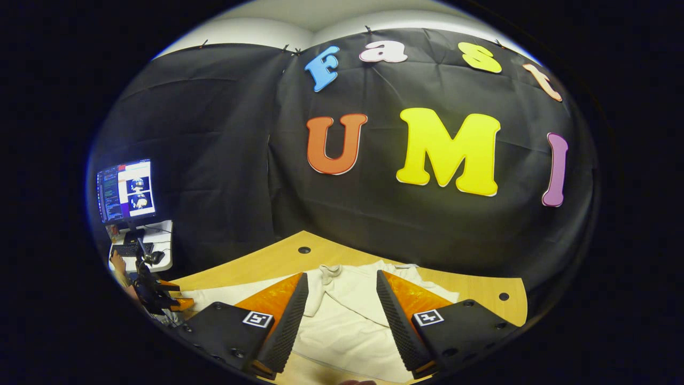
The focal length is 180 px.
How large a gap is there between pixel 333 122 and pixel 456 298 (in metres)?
0.931

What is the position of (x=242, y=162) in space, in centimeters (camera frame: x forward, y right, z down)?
(82.1, -56.5, -21.8)

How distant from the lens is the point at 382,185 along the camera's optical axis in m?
0.644

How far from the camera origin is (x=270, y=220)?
97.8cm

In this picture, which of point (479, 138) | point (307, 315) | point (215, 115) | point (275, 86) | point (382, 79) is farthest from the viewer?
point (275, 86)

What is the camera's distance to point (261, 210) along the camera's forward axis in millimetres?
935

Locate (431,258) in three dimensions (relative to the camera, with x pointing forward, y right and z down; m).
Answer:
(0.571, 0.348, 0.272)

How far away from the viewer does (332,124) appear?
0.718 meters

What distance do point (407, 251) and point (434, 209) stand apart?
0.720 feet

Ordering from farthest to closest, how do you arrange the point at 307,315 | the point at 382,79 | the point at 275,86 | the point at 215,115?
the point at 275,86, the point at 215,115, the point at 382,79, the point at 307,315

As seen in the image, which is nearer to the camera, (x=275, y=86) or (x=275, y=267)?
(x=275, y=267)

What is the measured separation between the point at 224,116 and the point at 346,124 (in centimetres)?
69.9

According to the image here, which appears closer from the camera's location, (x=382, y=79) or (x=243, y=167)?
(x=382, y=79)

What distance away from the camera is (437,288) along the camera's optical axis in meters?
0.434

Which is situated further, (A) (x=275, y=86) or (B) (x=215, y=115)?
(A) (x=275, y=86)

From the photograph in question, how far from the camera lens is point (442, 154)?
49.5 cm

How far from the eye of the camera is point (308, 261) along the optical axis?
0.623 metres

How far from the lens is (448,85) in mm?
419

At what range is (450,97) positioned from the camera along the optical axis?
0.428 metres

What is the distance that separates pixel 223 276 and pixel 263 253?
0.226m

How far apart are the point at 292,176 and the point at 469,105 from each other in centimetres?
91.0

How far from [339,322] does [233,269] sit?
43.4 cm

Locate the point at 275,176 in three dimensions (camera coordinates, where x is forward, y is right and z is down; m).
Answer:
(0.938, -0.396, -0.135)
